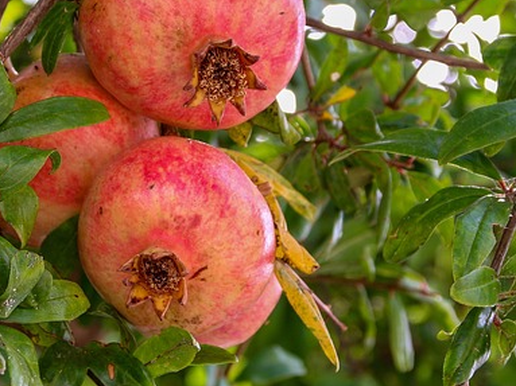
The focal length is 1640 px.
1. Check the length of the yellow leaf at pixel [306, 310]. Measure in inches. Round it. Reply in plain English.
Estimated 2 inches.
